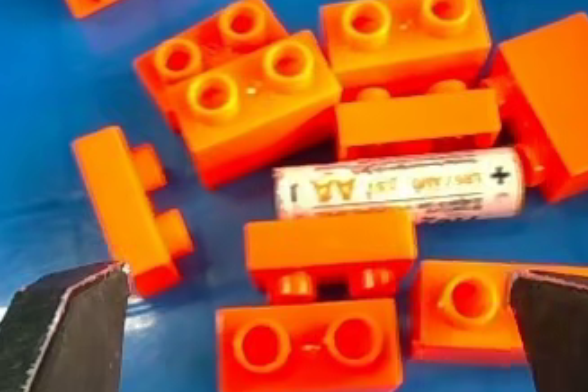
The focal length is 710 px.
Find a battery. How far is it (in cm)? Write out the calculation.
Location: (398, 184)
Edges: (276, 197), (524, 181)
Size in the image = √((524 - 276)² + (197 - 181)²) = 249 px
Physical size ≈ 4.7 cm
Distance = focal length · physical size / size in the image = 710 · 4.7 / 249 = 13.4 cm
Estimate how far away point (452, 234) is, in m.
0.14
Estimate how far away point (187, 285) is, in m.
0.14
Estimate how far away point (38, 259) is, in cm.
14.6
